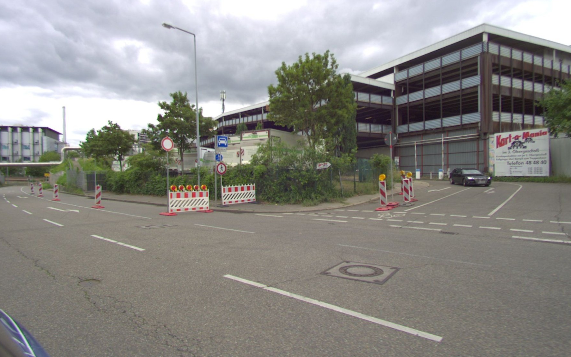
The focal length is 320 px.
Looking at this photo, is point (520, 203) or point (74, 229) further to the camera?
point (520, 203)

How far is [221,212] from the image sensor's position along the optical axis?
47.9ft

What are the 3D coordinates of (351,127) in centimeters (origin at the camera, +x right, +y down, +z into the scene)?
(779, -586, 3839)

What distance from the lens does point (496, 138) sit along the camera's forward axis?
113 feet

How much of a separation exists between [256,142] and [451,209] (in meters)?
10.8

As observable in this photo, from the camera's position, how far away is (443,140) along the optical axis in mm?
41075

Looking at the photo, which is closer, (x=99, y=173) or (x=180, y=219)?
(x=180, y=219)

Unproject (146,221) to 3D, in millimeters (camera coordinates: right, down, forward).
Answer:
(-4863, 1454, 11064)

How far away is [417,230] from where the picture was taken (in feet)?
29.4

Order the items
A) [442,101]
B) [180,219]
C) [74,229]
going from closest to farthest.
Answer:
[74,229] → [180,219] → [442,101]

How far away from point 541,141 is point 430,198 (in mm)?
21182

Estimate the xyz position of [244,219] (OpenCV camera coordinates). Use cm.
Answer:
(-153, 147, 1176)

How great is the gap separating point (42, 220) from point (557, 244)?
15340mm

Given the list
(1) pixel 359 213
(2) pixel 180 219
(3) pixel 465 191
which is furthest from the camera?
(3) pixel 465 191

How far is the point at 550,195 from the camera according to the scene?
17.3 metres

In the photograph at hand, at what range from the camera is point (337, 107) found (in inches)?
842

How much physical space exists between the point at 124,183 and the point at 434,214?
28803 millimetres

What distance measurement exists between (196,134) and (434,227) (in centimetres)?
1945

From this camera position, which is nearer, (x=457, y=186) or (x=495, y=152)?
(x=457, y=186)

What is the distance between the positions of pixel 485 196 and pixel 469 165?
2301 centimetres

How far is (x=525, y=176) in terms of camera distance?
1274 inches

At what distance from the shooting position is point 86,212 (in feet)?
47.4

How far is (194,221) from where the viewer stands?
11.0 meters
